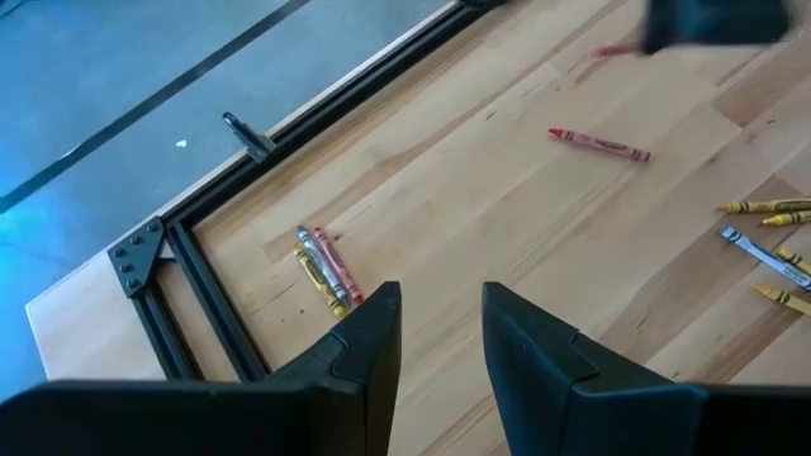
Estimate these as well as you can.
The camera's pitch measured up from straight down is 23°.
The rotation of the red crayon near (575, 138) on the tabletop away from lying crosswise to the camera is 23°.
